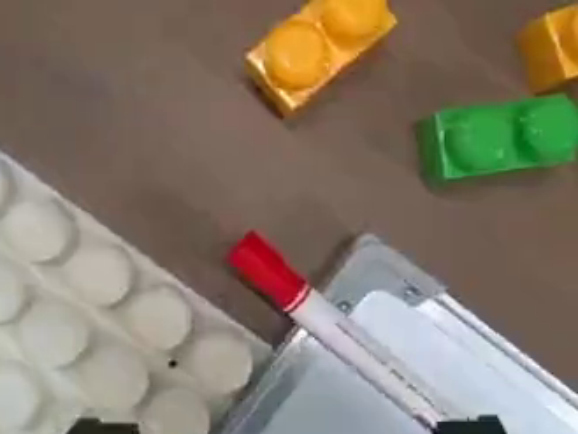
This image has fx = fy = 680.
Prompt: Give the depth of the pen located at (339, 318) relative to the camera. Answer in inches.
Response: The depth is 11.8in.

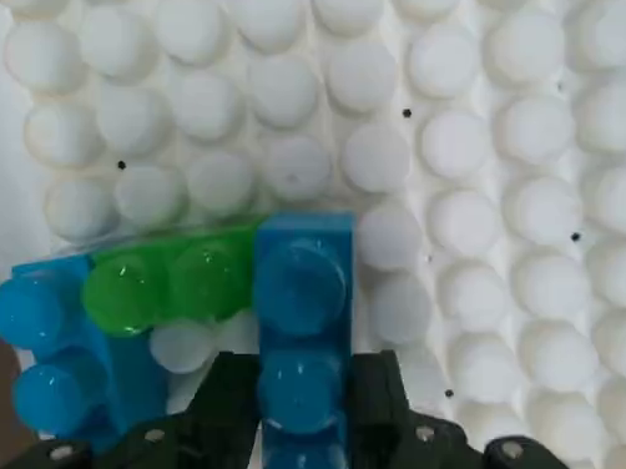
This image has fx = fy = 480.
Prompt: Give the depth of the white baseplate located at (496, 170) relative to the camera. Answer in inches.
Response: The depth is 7.6in.

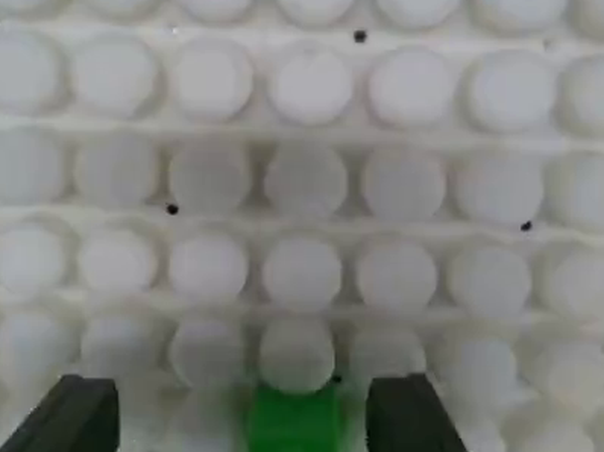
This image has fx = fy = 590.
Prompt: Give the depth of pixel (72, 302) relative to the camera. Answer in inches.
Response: The depth is 8.5in.

